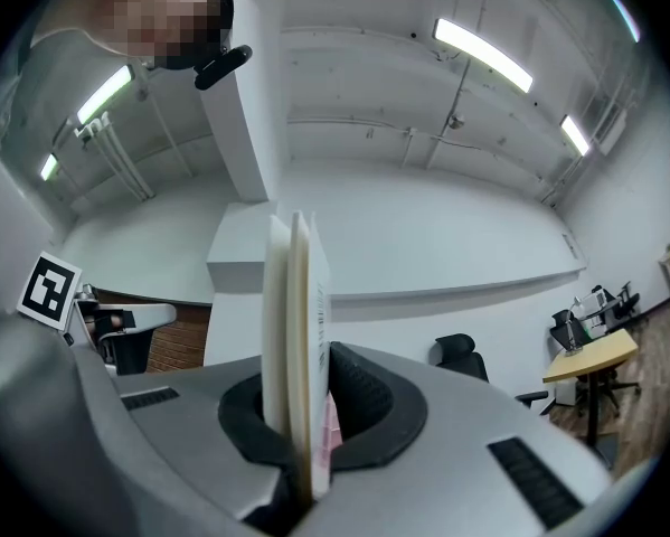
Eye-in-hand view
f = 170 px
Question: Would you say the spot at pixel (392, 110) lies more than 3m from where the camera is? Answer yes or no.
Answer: no

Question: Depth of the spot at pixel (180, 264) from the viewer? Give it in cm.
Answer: Roughly 110.5cm from the viewpoint.

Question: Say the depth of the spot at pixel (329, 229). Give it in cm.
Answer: 129.4cm, roughly.

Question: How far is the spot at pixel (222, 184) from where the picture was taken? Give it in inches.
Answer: 62.3in or so.

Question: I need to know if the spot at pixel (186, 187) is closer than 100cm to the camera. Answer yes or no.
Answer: no

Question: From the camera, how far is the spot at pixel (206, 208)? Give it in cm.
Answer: It's 140.0cm away.

